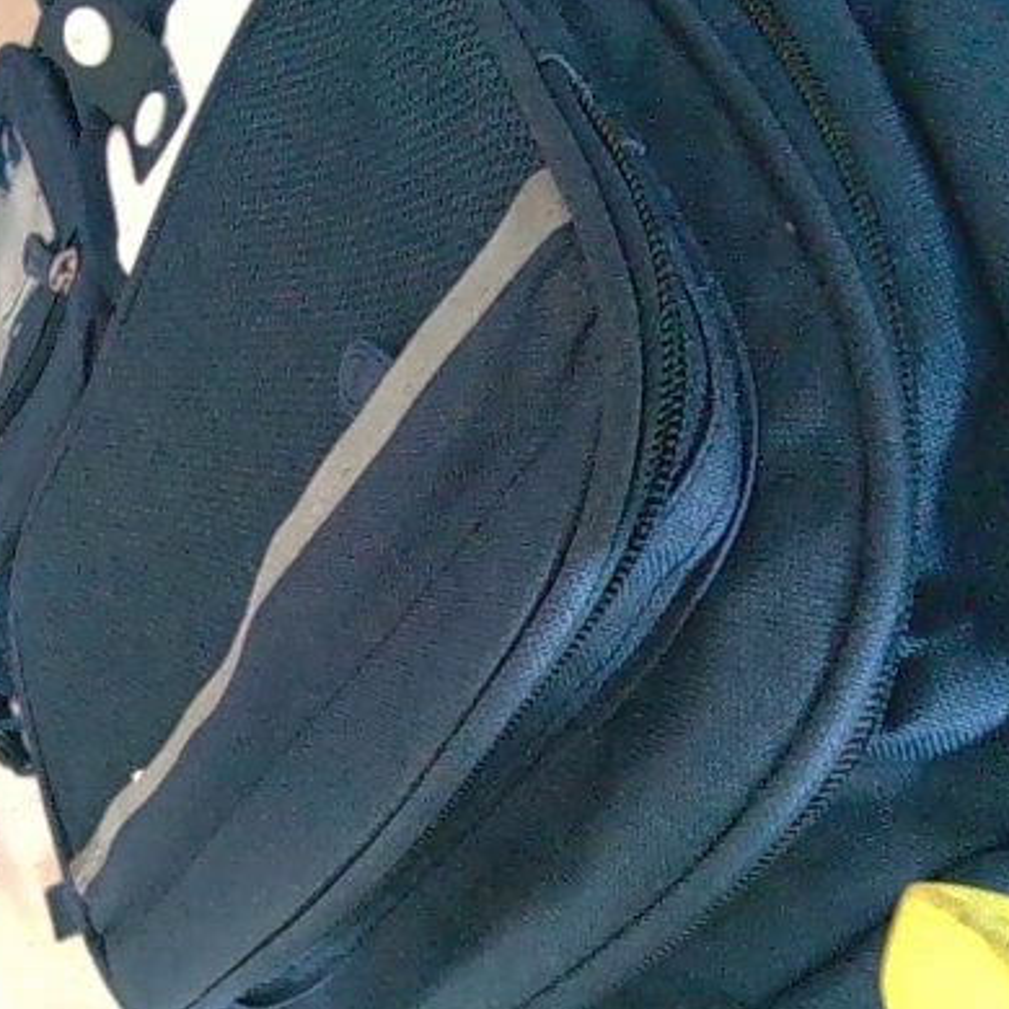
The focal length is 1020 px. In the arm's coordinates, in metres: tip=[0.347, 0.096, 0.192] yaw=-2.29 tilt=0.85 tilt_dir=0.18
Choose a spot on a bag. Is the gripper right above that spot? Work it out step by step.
Bag: pixel (588, 469)
Spot straight below the gripper: (709, 822)
Gap right in the image ≈ -0.011 m
Gap up in the image ≈ 0.049 m
Image right, in the arm's axes = (cos(yaw), sin(yaw)) = (cos(-2.29), sin(-2.29)) = (-0.659, -0.752)
Image up, in the arm's axes = (-sin(yaw), cos(yaw)) = (0.752, -0.659)
Move = gap right × image right + gap up × image up = -0.011 × (-0.659, -0.752) + 0.049 × (0.752, -0.659) = (0.044, -0.024) m
Goal = tip + move = (0.347, 0.096) + (0.044, -0.024) = (0.391, 0.072) m
Length of the move = √(0.044² + (-0.024)²) = 0.050 m
Lined up (within 0.02 m)? 0.050 ≥ 0.02, so no
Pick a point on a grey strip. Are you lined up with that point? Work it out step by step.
Grey strip: pixel (536, 213)
Spot straight below the gripper: (709, 822)
Gap right in the image ≈ -0.020 m
Gap up in the image ≈ 0.087 m
Image right, in the arm's axes = (cos(yaw), sin(yaw)) = (cos(-2.29), sin(-2.29)) = (-0.659, -0.752)
Image up, in the arm's axes = (-sin(yaw), cos(yaw)) = (0.752, -0.659)
Move = gap right × image right + gap up × image up = -0.020 × (-0.659, -0.752) + 0.087 × (0.752, -0.659) = (0.079, -0.042) m
Goal = tip + move = (0.347, 0.096) + (0.079, -0.042) = (0.426, 0.054) m
Length of the move = √(0.079² + (-0.042)²) = 0.089 m
Lined up (within 0.02 m)? 0.089 ≥ 0.02, so no
